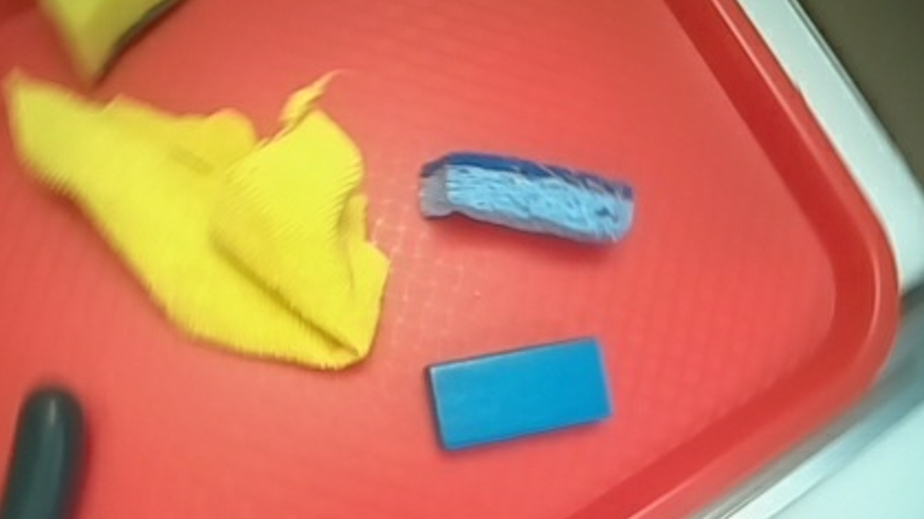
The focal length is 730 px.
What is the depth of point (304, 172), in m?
0.223
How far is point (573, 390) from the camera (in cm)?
25.5
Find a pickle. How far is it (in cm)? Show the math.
Location: (34, 489)
Opposite edges: (4, 489), (74, 507)
Apparent size = sqrt((74 - 4)**2 + (507 - 489)**2) = 72 px
True size ~ 2.2 cm
Depth = focal length * true size / apparent size = 730 * 2.2 / 72 = 22.3 cm
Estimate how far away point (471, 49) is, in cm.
28.7
